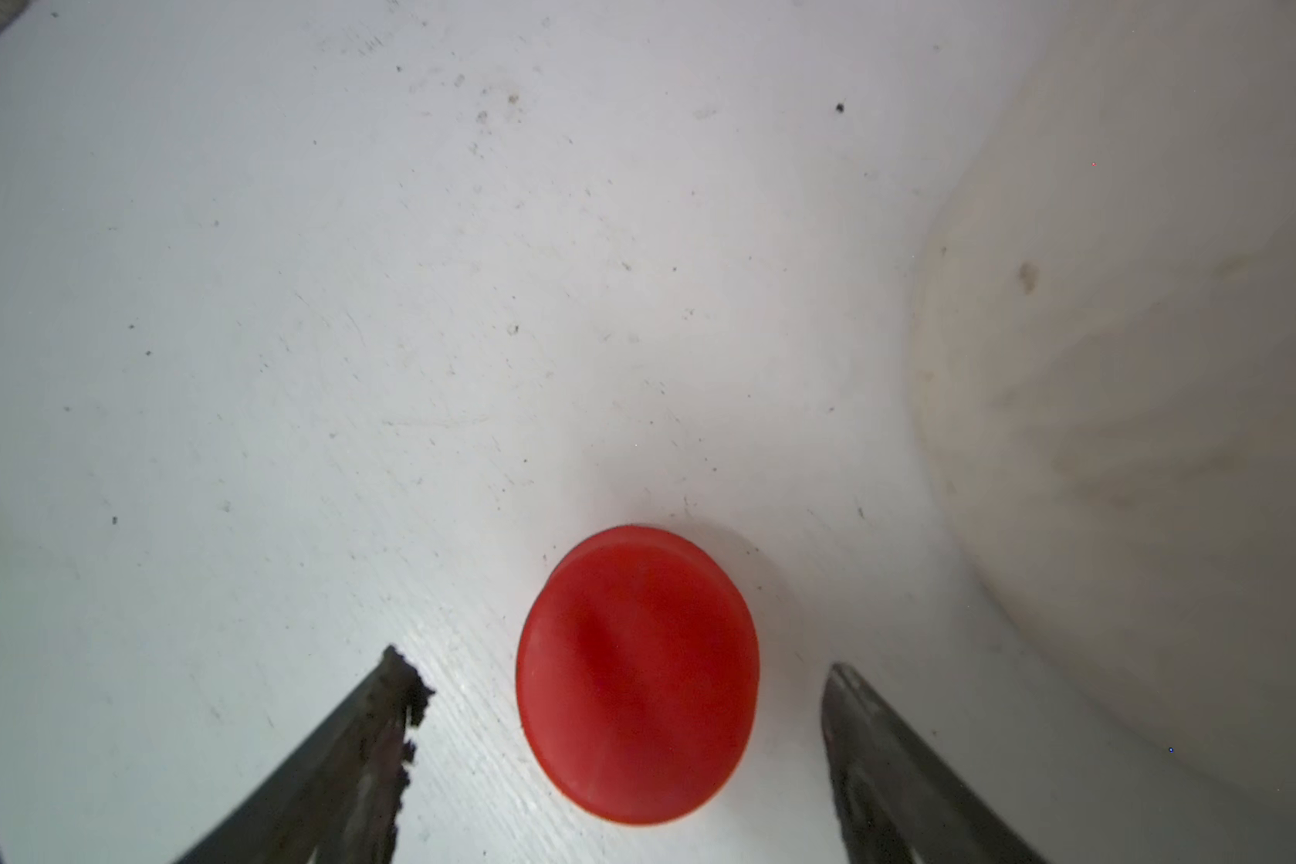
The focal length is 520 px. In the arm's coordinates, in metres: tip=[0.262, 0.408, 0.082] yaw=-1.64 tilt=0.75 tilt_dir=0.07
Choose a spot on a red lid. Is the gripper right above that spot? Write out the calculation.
Red lid: at (639, 649)
Where the gripper would land: (634, 653)
Error right in the picture ≈ 0.002 m
Error up in the picture ≈ 0.001 m
Picture right, in the arm's axes = (cos(yaw), sin(yaw)) = (cos(-1.64), sin(-1.64)) = (-0.069, -0.998)
Picture up, in the arm's axes = (-sin(yaw), cos(yaw)) = (0.998, -0.069)
Move = error right × picture right + error up × picture up = 0.002 × (-0.069, -0.998) + 0.001 × (0.998, -0.069) = (0.001, -0.002) m
New position = tip + move = (0.262, 0.408) + (0.001, -0.002) = (0.263, 0.406) m
Length of the move = √(0.001² + (-0.002)²) = 0.002 m
Lined up (within 0.02 m)? 0.002 < 0.02, so yes
